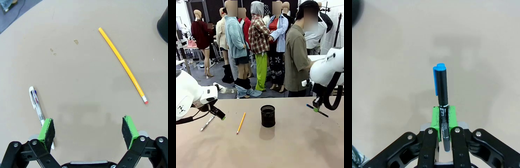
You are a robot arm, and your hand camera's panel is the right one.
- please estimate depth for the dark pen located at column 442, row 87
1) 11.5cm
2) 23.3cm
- 1
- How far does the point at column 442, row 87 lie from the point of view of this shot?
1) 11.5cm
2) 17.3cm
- 1
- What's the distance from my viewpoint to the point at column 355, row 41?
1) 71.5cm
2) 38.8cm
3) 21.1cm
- 3
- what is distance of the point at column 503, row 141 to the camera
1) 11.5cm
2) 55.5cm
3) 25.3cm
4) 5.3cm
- 3
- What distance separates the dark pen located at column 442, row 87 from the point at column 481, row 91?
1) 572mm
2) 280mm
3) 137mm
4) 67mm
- 3
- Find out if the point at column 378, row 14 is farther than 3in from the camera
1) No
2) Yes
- 2
